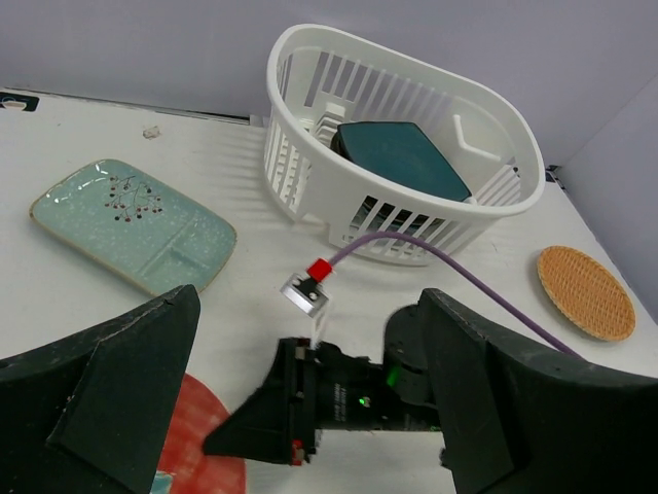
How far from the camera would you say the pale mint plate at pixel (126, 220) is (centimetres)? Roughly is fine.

~48 centimetres

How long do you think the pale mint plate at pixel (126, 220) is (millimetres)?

~215 millimetres

